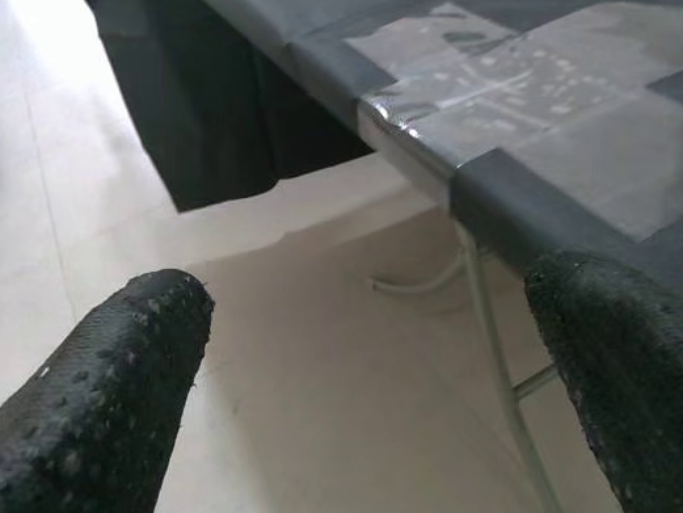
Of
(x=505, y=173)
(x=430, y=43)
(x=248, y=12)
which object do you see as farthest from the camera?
(x=248, y=12)

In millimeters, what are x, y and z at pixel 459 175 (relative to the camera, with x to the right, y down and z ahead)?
(37, -25, 167)

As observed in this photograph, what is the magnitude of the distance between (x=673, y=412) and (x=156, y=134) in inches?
33.40

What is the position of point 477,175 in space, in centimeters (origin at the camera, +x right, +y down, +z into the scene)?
(4.2, -2.5, 16.4)

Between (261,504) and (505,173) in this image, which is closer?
(505,173)

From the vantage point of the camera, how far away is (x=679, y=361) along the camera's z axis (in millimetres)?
65

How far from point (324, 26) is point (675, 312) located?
225 mm

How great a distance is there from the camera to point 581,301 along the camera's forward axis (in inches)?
3.25

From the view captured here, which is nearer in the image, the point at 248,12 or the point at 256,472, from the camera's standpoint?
the point at 248,12

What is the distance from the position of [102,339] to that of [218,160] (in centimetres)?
77.6

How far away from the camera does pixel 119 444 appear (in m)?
0.064

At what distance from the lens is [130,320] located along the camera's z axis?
0.241ft

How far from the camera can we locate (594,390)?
81mm

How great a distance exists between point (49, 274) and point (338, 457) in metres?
0.835

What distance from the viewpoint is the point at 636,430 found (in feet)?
0.236

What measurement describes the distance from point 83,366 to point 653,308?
0.246ft

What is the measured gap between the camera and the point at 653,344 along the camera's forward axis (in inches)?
2.69

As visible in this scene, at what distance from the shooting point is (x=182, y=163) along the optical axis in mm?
836

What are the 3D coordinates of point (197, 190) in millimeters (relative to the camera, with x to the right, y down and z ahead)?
(-239, -107, 868)

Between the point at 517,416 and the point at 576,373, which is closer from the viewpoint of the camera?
the point at 576,373

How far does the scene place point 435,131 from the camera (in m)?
0.183

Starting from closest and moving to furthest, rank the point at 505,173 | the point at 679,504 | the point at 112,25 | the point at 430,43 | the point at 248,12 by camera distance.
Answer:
the point at 679,504 → the point at 505,173 → the point at 430,43 → the point at 248,12 → the point at 112,25

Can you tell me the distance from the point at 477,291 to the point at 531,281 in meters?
0.553
